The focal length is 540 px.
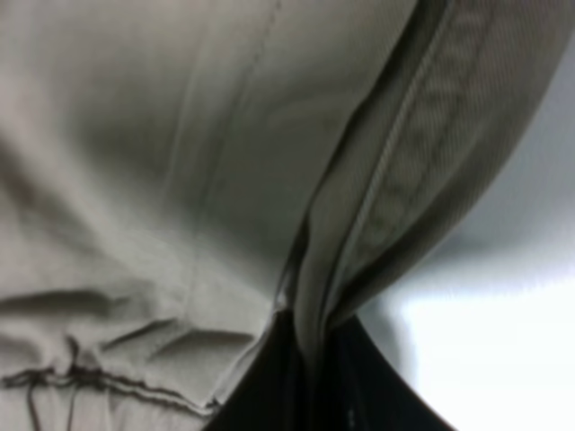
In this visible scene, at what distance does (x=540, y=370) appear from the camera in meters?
0.14

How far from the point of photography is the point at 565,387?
136 mm

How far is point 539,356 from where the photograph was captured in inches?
5.29

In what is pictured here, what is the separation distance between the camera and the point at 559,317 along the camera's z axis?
129 mm

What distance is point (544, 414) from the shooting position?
14.1 centimetres
